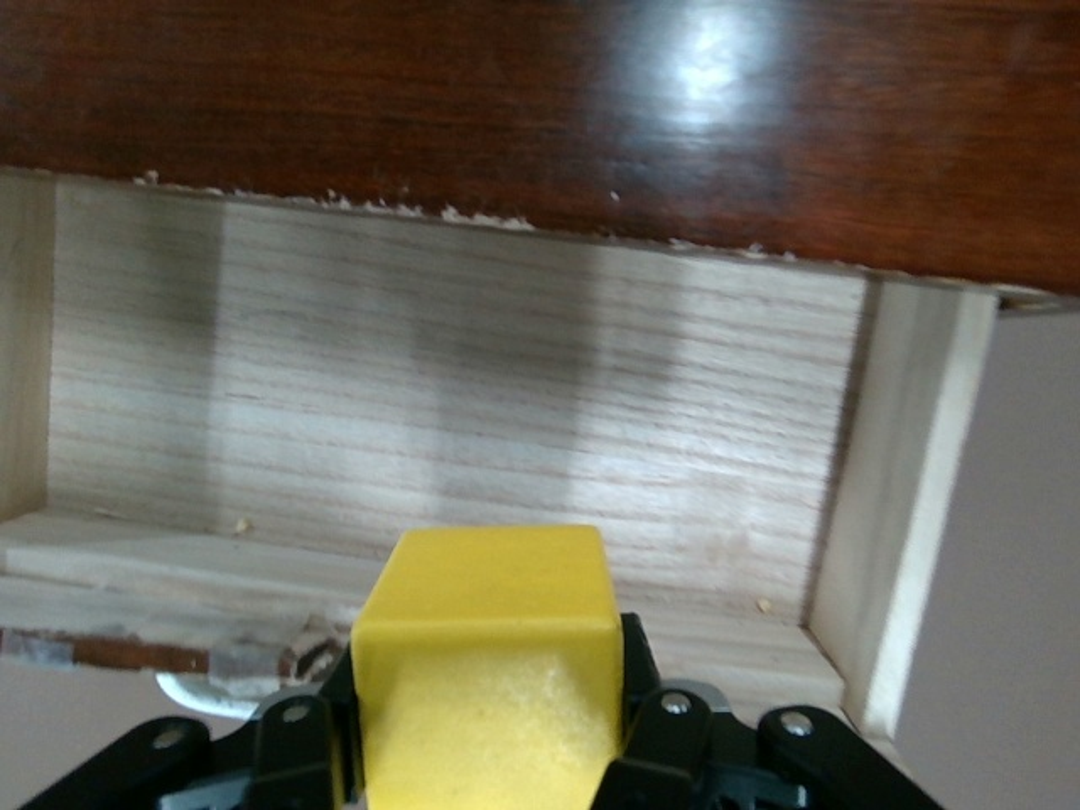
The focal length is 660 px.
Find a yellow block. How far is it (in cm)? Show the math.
Position in the image: (490, 628)
Endpoints: (355, 668), (621, 668)
Size in pixels = 621 - 355 = 266 px
Physical size: about 4.9 cm
Depth = focal length * physical size / size in pixels = 660 * 4.9 / 266 = 12.2 cm
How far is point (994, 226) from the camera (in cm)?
14.7
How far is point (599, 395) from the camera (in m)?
0.243
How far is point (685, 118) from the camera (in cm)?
14.7
